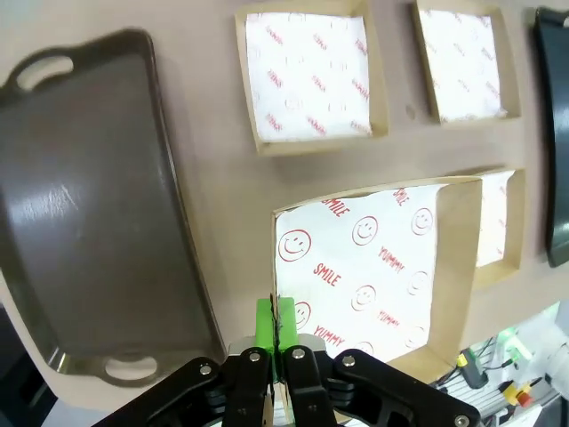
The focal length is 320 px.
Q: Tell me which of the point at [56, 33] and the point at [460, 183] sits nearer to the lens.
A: The point at [460, 183].
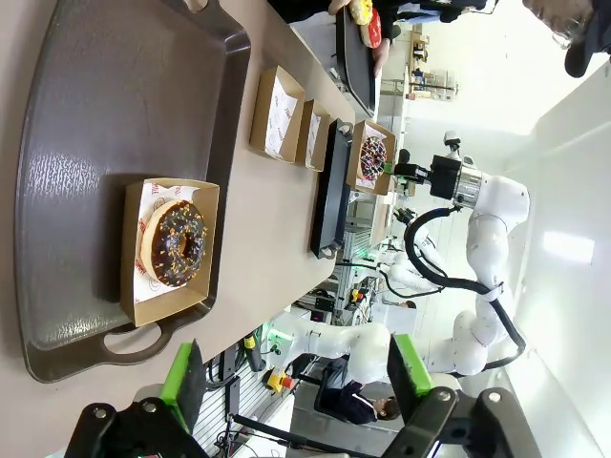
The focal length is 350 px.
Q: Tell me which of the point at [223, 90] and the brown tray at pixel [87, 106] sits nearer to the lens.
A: The brown tray at pixel [87, 106].
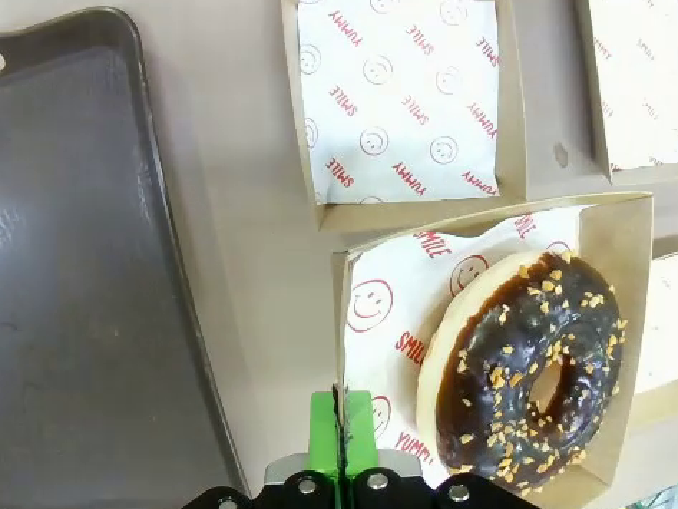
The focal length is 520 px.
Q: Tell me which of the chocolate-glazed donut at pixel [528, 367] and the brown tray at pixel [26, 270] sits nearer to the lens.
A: The chocolate-glazed donut.
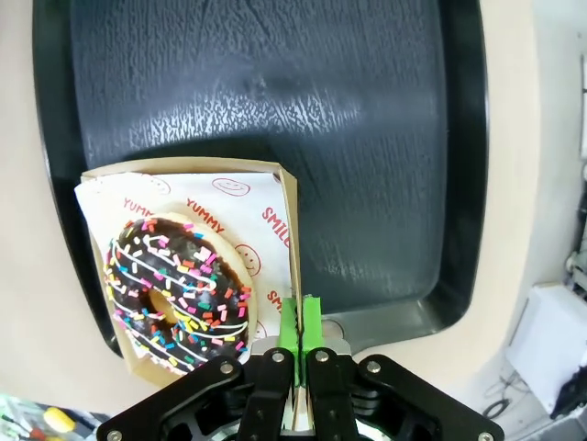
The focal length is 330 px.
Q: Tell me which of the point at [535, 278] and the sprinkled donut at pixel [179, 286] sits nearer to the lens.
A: The sprinkled donut at pixel [179, 286].
